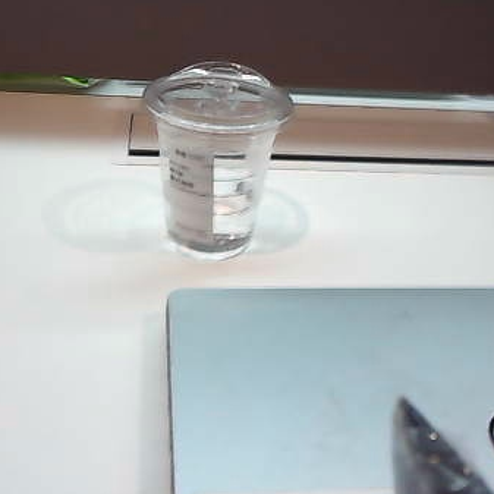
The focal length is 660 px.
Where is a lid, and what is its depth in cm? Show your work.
Position in the image: (223, 98)
Endpoints: (144, 97), (289, 97)
Size in pixels = 289 - 144 = 145 px
True size ≈ 9.0 cm
Depth = focal length * true size / size in pixels = 660 * 9.0 / 145 = 41.0 cm
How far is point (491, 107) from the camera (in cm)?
74.4
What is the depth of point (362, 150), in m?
0.614
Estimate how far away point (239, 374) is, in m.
0.318
